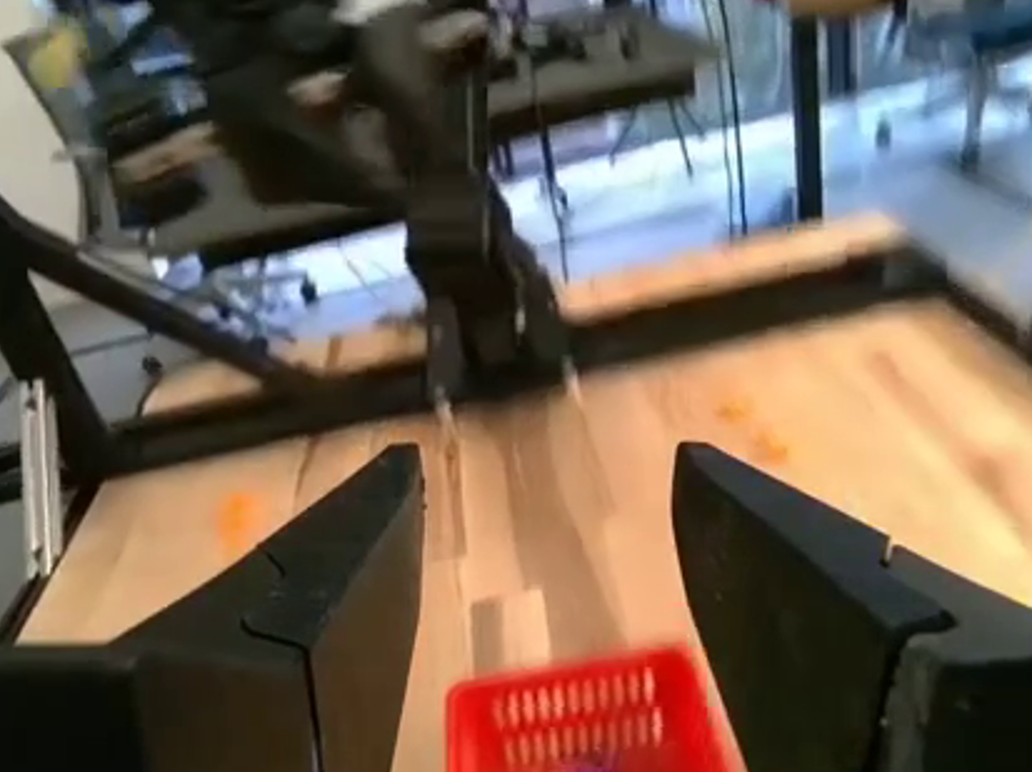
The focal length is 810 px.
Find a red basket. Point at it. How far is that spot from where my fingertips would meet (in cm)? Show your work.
Where the fingertips would meet: pixel (561, 474), depth ≈ 10.9 cm
Red basket: pixel (598, 723), depth ≈ 37.6 cm
Ahead = object depth − fingertip depth = 37.6 − 10.9 = 26.7 cm
Right of the fingertips ≈ 4.3 cm
Down from the fingertips ≈ 16.2 cm
Total distance = √(ahead² + right² + down²) = √(26.7² + 4.3² + 16.2²) = 31.5 cm
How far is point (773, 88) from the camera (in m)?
3.276
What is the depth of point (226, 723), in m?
0.044
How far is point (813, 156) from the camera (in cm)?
257.4
